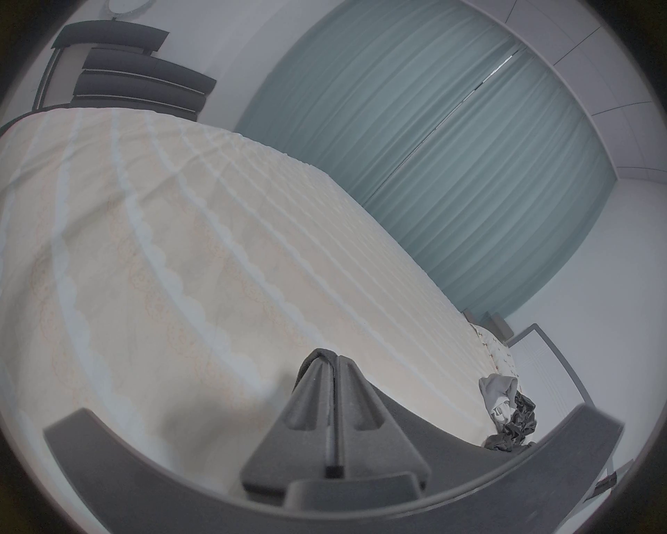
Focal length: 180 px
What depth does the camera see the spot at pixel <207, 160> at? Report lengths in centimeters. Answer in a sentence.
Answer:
Along the camera's viewing axis, the spot at pixel <207, 160> is 26.0 centimeters out.
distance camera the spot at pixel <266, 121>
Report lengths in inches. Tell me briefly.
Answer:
The spot at pixel <266, 121> sits 57.8 inches from the camera.
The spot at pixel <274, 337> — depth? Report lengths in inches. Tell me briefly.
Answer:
The spot at pixel <274, 337> sits 5.9 inches from the camera.
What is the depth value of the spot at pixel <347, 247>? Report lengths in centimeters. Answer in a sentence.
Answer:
In camera coordinates, the spot at pixel <347, 247> has a depth of 42.1 centimeters.
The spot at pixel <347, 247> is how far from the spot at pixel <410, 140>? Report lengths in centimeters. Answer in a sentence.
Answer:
Measured in 3D, the distance from the spot at pixel <410, 140> to the spot at pixel <347, 247> is 133.7 centimeters.
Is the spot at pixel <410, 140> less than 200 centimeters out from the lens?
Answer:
Yes
